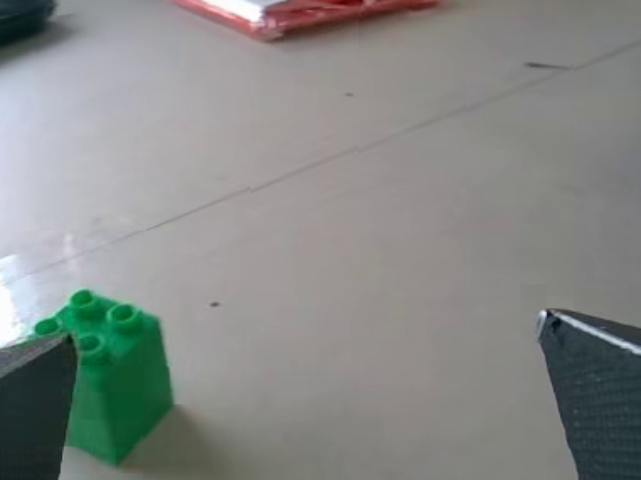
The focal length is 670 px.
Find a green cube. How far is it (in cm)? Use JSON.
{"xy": [105, 376], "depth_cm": 18.2}
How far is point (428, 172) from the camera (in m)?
0.339
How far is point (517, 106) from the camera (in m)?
0.402
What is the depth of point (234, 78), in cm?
47.2
